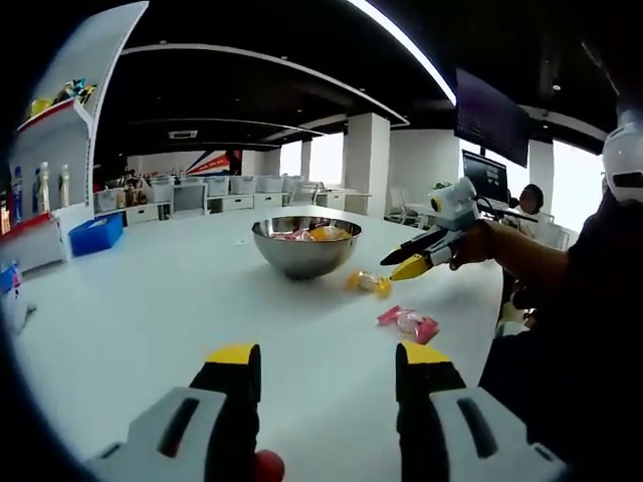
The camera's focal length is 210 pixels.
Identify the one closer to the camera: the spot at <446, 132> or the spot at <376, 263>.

the spot at <376, 263>

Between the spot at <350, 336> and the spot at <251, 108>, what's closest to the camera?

the spot at <350, 336>

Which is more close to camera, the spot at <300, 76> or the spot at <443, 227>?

the spot at <443, 227>

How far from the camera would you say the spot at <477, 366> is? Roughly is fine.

17 centimetres

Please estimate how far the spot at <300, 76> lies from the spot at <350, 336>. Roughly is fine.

383 centimetres

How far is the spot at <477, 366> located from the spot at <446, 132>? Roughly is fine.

522 centimetres

